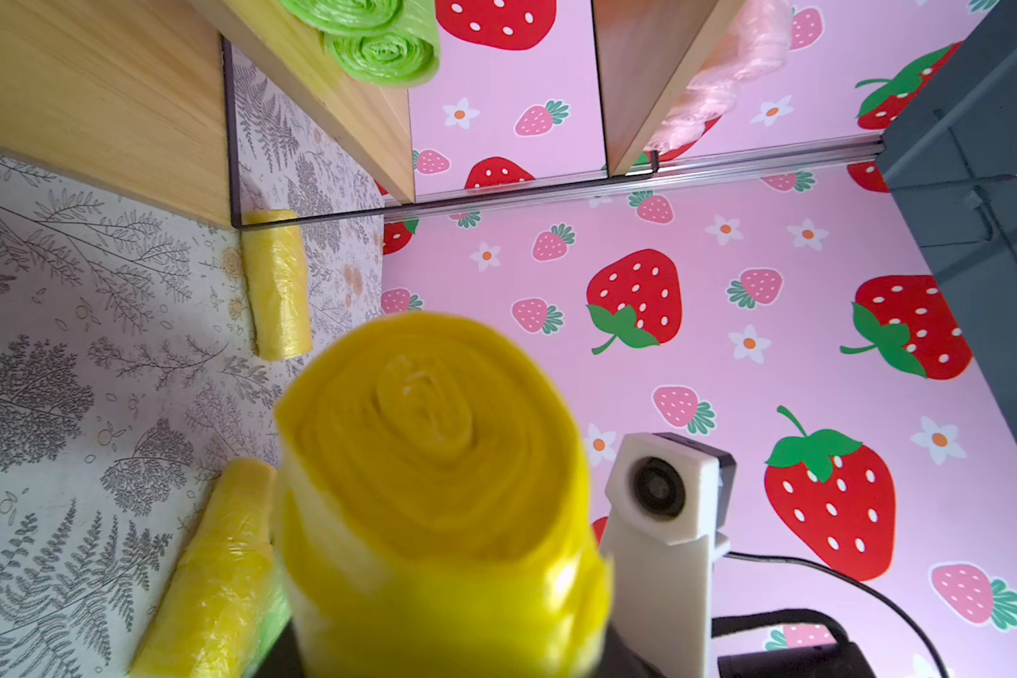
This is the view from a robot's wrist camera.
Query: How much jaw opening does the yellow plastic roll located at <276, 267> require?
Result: about 5.1cm
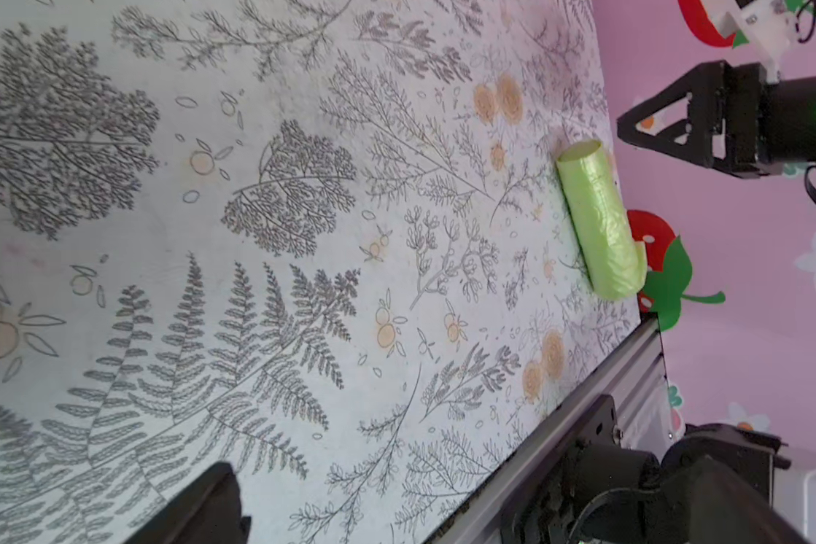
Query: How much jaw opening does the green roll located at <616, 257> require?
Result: about 4.9cm
